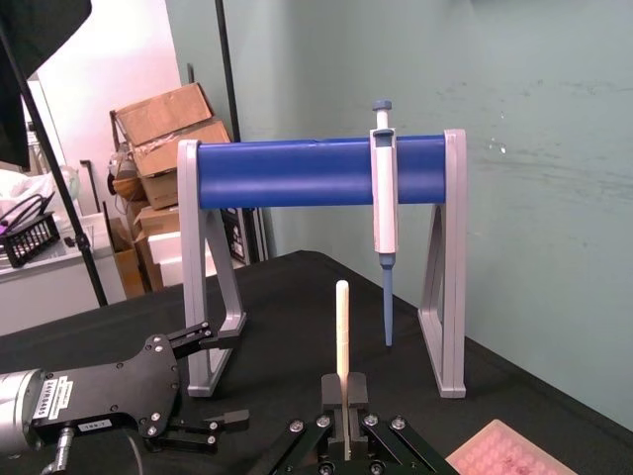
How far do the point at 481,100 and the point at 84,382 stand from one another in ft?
2.397

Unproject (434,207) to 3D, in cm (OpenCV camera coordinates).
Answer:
(13.4, -4.3, 45.6)

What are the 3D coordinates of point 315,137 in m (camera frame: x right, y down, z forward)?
(-0.017, -0.333, 1.214)

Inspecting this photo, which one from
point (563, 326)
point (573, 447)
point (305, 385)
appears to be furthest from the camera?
point (563, 326)

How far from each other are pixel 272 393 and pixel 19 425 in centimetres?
23.9

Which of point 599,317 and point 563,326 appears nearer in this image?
point 599,317

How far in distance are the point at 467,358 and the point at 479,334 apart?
423 millimetres

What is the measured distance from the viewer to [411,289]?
1.007 metres

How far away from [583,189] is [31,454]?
79.0 cm

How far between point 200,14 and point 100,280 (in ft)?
4.584

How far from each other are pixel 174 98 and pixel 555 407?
5.332ft

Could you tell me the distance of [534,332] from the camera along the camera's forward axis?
0.740 metres

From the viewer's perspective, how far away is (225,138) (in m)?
1.646

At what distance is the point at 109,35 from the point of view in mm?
2070

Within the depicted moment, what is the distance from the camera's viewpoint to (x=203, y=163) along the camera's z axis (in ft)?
1.343

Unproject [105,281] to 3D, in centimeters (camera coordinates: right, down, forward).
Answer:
(-61.4, 10.8, 110.5)

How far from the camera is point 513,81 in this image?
2.135ft

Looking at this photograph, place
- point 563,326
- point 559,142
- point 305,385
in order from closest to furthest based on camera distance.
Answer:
point 305,385 → point 559,142 → point 563,326

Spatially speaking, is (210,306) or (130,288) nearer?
(210,306)

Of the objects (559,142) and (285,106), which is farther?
(285,106)

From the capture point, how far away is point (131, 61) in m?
2.155

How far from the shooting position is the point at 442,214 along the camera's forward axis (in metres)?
0.407

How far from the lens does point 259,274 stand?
0.726 m
